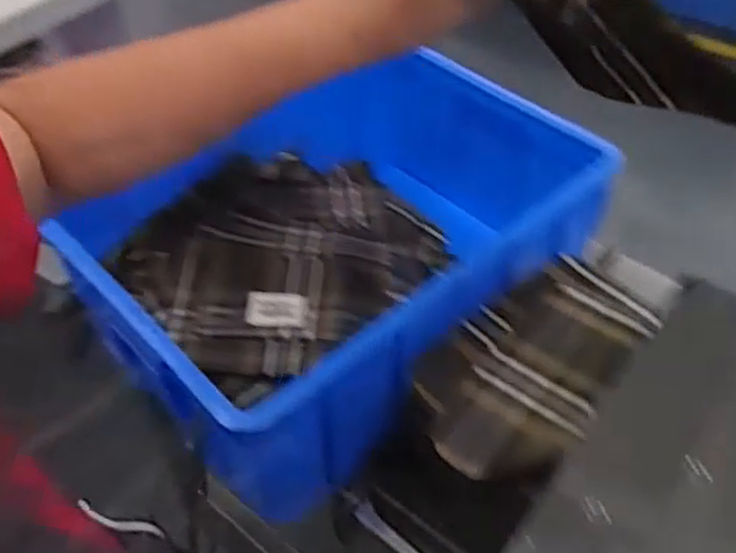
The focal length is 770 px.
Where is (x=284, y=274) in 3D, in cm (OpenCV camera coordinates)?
(-9.7, -0.3, 89.8)

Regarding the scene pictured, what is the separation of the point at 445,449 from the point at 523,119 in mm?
453

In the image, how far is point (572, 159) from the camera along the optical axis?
87.7cm

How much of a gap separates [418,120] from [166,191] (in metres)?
0.34

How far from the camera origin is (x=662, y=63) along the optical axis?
45.6 centimetres

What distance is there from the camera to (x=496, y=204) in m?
1.03

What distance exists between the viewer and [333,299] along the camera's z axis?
2.869 ft

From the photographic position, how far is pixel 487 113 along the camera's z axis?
942 millimetres

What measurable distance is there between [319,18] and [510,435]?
365 millimetres

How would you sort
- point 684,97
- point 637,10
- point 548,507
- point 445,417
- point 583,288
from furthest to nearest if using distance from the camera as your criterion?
point 583,288
point 445,417
point 684,97
point 637,10
point 548,507

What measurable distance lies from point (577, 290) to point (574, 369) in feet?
0.33

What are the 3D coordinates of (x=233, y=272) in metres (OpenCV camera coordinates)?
(-0.156, -0.005, 0.892)

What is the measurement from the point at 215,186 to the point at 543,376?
1.433ft

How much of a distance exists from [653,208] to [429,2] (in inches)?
60.57

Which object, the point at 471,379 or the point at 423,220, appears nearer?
the point at 471,379

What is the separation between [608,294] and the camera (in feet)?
2.49

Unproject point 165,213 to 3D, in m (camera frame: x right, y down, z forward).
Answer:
(-0.227, -0.070, 0.865)

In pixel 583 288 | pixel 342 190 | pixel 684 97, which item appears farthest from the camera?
pixel 342 190

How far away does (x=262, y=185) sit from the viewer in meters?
0.93

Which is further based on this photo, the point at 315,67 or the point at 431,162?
the point at 431,162

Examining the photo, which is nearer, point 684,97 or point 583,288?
point 684,97

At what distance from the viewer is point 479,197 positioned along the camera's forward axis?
104.0 cm

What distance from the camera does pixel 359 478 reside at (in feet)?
2.58
